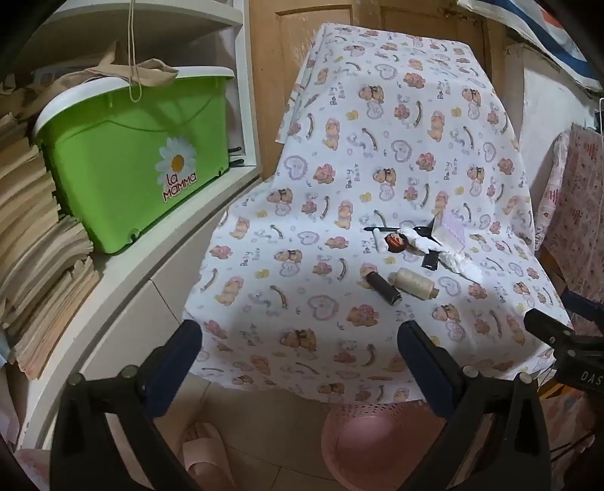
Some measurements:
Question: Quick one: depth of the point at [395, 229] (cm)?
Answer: 34.3 cm or so.

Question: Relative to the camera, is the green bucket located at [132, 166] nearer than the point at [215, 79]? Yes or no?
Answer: yes

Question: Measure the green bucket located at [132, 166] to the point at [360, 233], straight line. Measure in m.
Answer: Roughly 0.375 m in a straight line.

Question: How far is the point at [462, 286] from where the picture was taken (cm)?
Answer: It's roughly 24.5 cm from the lens.

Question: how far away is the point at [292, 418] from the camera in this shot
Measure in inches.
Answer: 18.6 in.

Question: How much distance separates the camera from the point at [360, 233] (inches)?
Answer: Estimated at 13.6 in.

